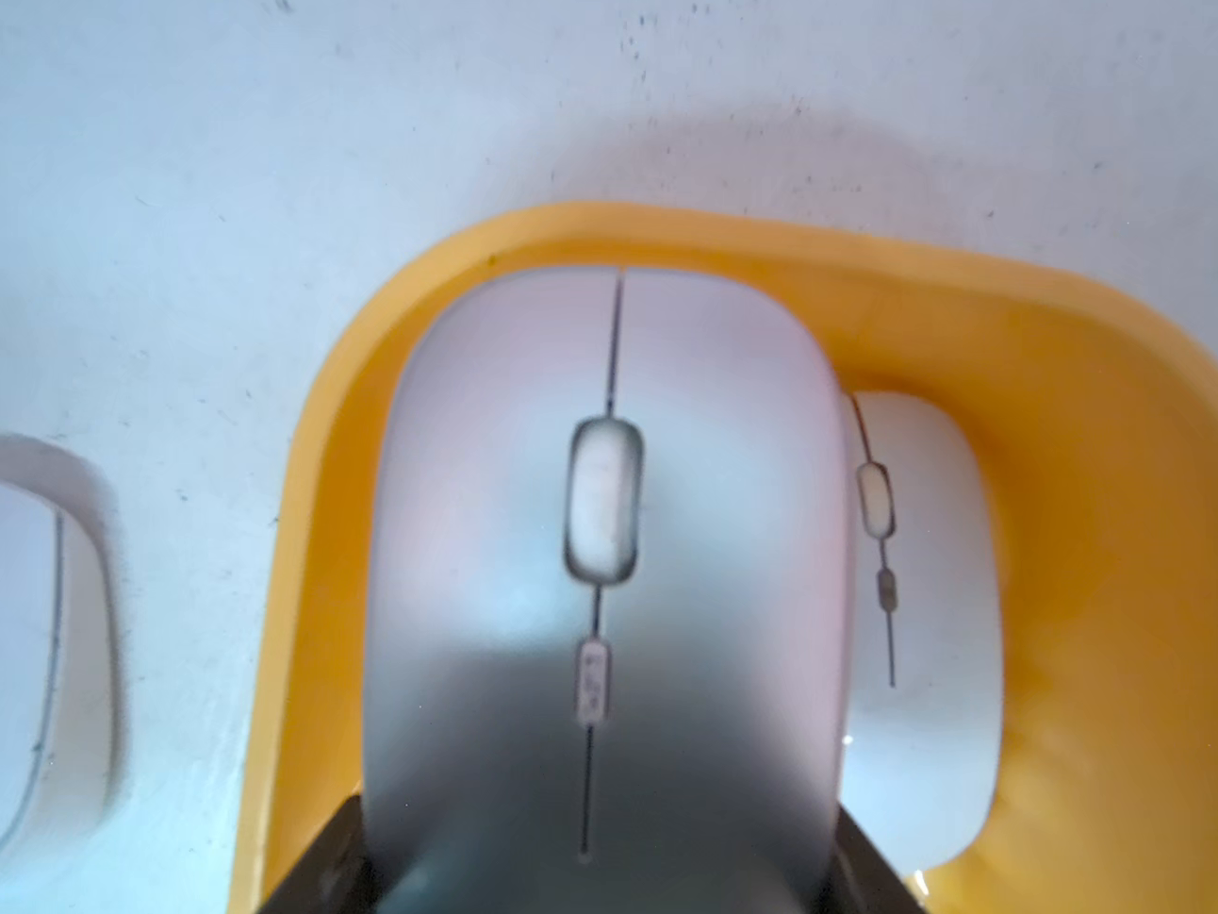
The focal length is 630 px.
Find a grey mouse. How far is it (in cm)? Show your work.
Pixel: (602, 723)
Edge pixels: (366, 643), (845, 664)
Apparent span = sqrt((845 - 366)^2 + (664 - 643)^2) = 479 px
Physical span: about 5.9 cm
Distance from the camera = focal length * physical span / apparent span = 630 * 5.9 / 479 = 7.8 cm
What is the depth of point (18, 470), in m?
0.17
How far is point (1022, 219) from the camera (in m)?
0.17
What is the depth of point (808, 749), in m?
0.08
